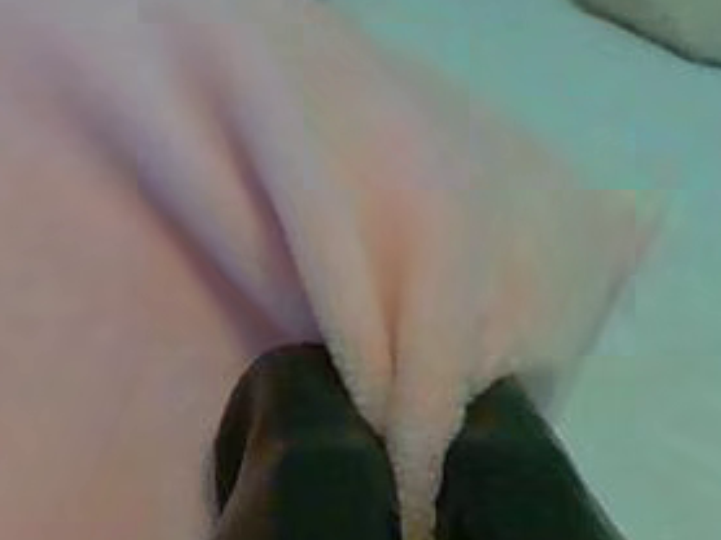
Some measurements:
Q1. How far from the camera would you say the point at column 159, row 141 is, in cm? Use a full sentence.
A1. The distance from the camera to the point at column 159, row 141 is 11 cm.

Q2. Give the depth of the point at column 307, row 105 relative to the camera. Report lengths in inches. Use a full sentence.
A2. The range from the camera to the point at column 307, row 105 is 4 in.

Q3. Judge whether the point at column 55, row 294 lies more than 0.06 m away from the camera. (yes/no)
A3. Yes

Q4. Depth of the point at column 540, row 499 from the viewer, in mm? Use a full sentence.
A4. From the lens, the point at column 540, row 499 is about 69 mm away.

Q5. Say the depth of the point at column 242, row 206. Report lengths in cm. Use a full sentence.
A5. From the lens, the point at column 242, row 206 is about 10 cm away.

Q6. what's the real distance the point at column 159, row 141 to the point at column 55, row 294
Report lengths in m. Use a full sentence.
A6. distance from the point at column 159, row 141 to the point at column 55, row 294 is roughly 0.02 m

